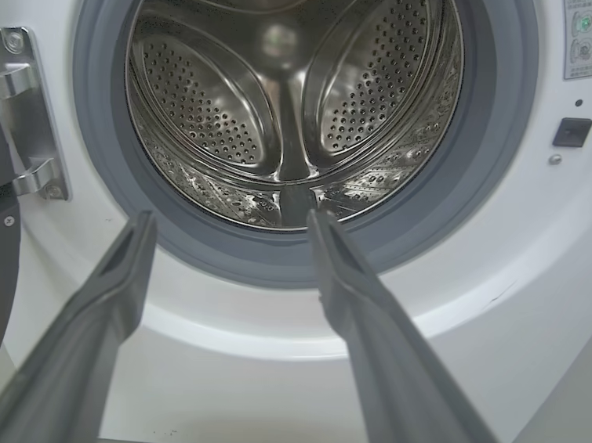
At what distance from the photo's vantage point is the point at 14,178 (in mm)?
261

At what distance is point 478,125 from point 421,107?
0.383 metres

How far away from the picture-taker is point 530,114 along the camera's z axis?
305 millimetres

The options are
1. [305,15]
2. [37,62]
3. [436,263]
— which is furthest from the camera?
[305,15]

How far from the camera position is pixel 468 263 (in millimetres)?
379

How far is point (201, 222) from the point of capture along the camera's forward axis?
0.404 metres

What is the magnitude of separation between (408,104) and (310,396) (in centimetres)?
49.7

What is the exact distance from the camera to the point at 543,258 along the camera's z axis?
0.356 m

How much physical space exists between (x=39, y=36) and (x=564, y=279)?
1.532ft

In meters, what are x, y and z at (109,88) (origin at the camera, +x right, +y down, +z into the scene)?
(-0.141, -0.100, 0.271)

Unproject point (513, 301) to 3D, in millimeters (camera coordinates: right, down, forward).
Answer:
(192, 71, 377)

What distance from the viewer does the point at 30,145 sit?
0.933 feet

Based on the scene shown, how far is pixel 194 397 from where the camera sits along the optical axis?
45.5 centimetres

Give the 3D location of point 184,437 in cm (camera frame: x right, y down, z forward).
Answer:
(-14.8, 28.7, 50.9)

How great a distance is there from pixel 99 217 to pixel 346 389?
1.051 feet

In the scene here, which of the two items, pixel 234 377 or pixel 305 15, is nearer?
pixel 234 377

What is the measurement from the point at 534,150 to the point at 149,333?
0.380 meters

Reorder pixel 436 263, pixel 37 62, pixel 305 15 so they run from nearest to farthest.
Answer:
1. pixel 37 62
2. pixel 436 263
3. pixel 305 15

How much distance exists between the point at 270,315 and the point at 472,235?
8.05 inches

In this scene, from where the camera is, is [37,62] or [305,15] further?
[305,15]

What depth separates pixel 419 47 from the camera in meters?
0.655

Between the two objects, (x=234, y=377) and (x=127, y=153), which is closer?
(x=127, y=153)

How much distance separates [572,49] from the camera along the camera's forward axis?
27.6 cm
